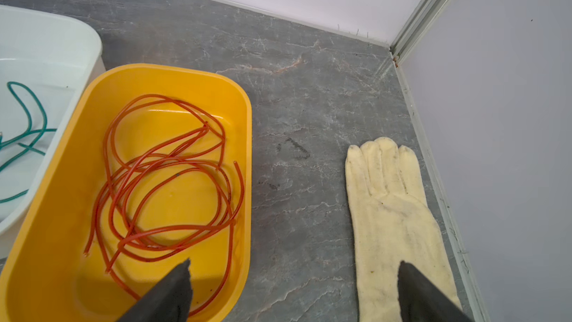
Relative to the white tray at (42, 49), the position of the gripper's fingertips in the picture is lower.
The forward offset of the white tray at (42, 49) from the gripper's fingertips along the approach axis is 9.7 inches.
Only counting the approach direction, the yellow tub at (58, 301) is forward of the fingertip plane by 2.1 inches.
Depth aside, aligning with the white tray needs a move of 11.9 inches to the left and 2.0 inches up.
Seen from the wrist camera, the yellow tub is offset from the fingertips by 7.1 inches to the left.
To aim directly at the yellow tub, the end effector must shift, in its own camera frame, down.
